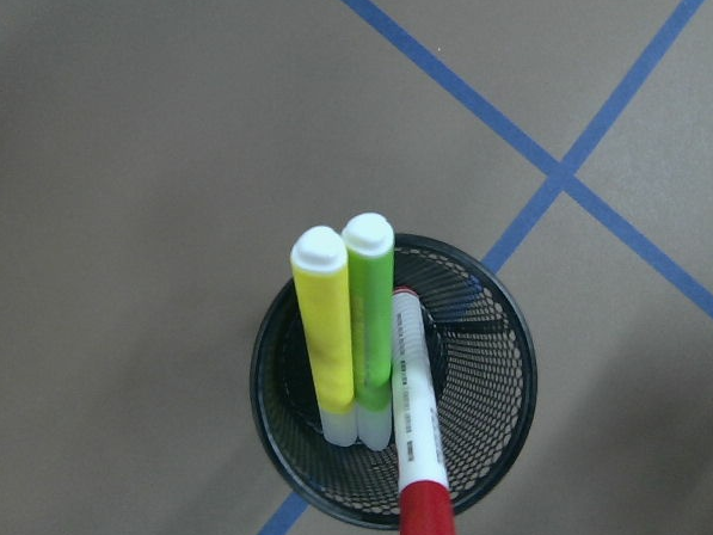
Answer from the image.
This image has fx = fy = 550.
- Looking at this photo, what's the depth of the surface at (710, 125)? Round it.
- 30 cm.
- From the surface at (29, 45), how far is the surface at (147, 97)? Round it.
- 6 cm.
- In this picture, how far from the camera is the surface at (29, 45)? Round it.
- 27 cm.
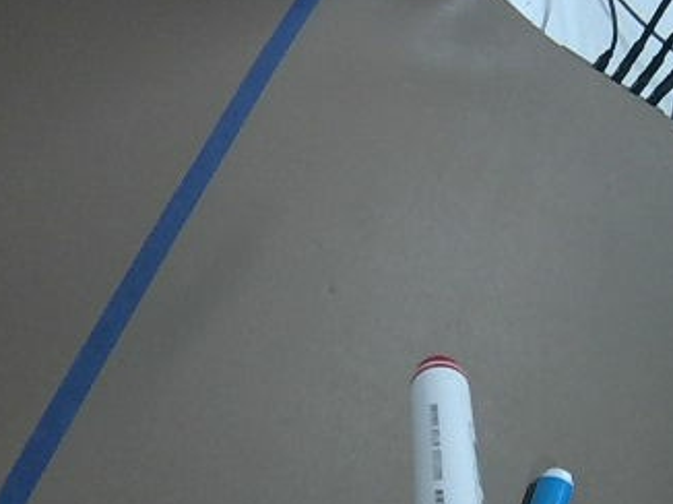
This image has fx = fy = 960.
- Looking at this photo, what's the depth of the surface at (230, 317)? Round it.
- 39 cm.
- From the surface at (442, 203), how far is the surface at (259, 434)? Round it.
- 16 cm.
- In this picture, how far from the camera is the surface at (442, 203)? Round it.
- 47 cm.
